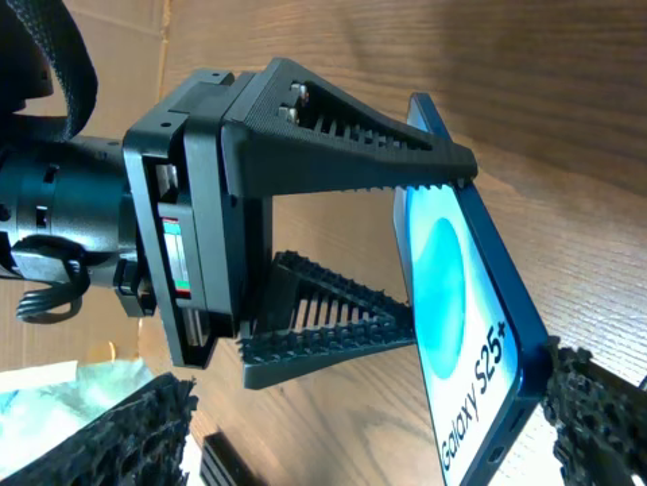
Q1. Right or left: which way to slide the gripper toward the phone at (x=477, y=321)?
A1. Right.

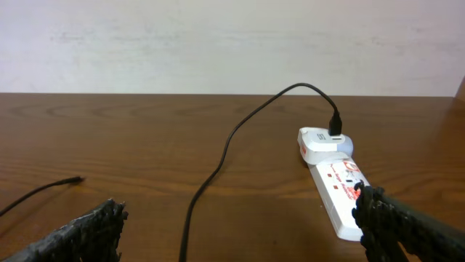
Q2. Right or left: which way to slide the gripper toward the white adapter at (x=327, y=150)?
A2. Right.

